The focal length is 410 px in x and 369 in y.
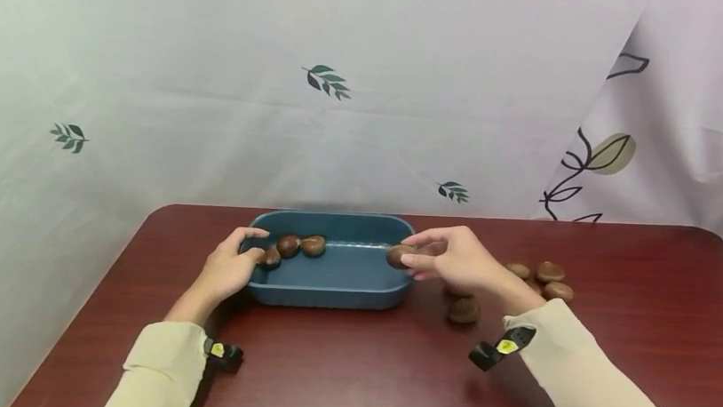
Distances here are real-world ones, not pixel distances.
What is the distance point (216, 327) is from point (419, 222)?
371 millimetres

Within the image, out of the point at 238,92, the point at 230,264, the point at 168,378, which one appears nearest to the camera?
the point at 168,378

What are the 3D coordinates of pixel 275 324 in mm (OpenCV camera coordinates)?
(-118, 183, 552)

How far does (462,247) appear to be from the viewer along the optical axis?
1.469ft

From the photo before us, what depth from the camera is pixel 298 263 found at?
0.629 meters

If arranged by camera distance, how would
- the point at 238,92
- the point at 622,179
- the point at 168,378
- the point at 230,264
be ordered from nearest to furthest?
the point at 168,378 → the point at 230,264 → the point at 238,92 → the point at 622,179

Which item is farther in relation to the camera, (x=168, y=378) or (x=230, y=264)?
(x=230, y=264)

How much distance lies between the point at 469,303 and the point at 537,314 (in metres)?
0.158

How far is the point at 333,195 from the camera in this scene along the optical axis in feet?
2.342

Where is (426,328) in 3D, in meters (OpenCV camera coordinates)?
(0.090, 0.192, 0.545)

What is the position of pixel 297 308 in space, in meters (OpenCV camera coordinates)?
(-0.091, 0.164, 0.569)

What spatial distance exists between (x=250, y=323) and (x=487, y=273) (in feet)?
1.080

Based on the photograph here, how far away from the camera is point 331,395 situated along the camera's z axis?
0.459m

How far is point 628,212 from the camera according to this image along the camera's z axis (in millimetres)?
686

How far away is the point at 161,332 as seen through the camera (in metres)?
0.434

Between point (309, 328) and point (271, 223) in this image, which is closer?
point (309, 328)

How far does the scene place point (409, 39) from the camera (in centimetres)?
51.2

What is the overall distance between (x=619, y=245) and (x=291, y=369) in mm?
573

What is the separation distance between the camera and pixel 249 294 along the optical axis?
0.576m

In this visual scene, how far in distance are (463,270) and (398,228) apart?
7.92 inches

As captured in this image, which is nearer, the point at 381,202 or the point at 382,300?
the point at 382,300

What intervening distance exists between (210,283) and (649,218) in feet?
2.366

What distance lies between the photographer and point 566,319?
374mm
